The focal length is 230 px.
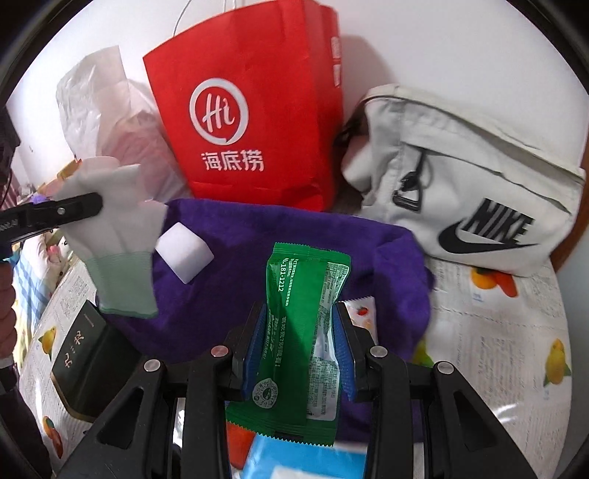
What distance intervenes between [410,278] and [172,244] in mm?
261

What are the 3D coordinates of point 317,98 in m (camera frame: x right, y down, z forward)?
(0.017, -0.144, 0.179)

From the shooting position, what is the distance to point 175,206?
30.2 centimetres

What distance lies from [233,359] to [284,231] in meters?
0.204

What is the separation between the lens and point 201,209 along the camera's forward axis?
29.6 centimetres

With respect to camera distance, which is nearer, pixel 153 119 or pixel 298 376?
pixel 298 376

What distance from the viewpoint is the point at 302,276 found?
0.424 ft

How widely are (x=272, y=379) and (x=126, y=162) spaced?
35.2cm

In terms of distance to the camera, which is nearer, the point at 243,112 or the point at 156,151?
the point at 243,112

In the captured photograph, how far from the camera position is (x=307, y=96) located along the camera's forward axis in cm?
17.3

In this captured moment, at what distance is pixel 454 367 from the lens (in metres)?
0.060

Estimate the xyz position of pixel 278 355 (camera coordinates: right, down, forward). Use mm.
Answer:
(-10, 52, 103)

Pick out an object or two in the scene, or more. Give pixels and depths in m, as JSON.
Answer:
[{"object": "green packet", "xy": [302, 332], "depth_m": 0.107}]

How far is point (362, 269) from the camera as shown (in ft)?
0.737

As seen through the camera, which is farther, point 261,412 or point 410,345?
point 410,345

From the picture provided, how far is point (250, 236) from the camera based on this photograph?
27.8cm

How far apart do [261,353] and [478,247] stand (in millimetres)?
238

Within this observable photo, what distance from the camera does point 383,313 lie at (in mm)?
179
